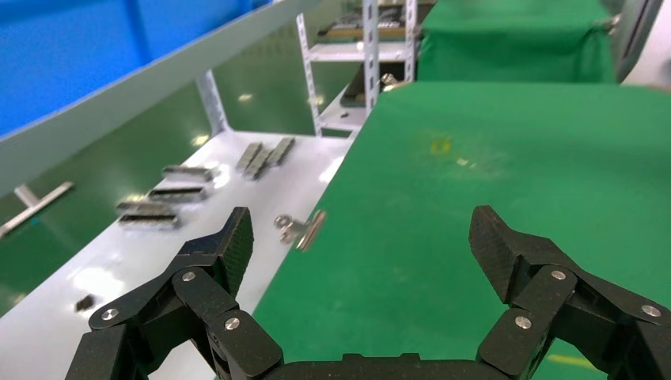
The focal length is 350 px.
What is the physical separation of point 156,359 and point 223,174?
61.4cm

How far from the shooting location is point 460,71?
1.080 m

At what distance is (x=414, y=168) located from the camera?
0.519 meters

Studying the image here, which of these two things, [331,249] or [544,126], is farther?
[544,126]

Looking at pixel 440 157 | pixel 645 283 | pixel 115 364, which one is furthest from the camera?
pixel 440 157

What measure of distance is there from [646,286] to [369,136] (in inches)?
16.13

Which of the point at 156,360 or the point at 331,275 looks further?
the point at 331,275

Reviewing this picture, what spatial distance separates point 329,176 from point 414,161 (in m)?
0.195

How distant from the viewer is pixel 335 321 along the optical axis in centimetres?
33.5

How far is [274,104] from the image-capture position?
243.4 cm

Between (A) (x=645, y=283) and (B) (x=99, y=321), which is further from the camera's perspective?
(A) (x=645, y=283)

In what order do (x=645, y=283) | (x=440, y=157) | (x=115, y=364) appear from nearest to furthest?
1. (x=115, y=364)
2. (x=645, y=283)
3. (x=440, y=157)

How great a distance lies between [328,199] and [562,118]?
0.438 metres

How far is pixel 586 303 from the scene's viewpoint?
10.0cm

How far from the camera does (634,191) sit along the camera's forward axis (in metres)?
0.435

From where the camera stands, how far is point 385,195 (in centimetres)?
47.7

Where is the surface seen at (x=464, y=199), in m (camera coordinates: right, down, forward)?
(0.169, 0.006, 0.455)

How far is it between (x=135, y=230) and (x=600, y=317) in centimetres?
60.0

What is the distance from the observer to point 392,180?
0.501 m

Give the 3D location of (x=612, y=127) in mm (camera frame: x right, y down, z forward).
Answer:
(445, -107, 551)

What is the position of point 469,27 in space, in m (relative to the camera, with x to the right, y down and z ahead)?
(0.392, -0.491, 1.005)

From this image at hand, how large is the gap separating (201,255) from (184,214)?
20.07 inches

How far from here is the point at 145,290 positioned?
102 millimetres
